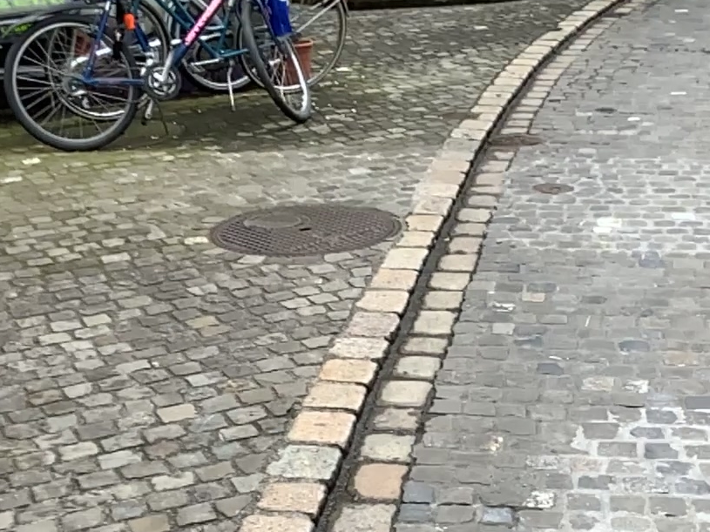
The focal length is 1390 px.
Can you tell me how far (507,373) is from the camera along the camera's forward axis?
397 centimetres

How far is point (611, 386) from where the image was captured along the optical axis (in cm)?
386

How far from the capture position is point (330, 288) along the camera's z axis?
4.67m

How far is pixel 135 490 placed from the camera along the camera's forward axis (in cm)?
324

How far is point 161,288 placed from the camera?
4.73m

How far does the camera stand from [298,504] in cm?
317

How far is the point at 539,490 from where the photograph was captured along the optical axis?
10.7 feet

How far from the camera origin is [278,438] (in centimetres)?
351

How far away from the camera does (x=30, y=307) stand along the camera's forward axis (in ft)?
15.1
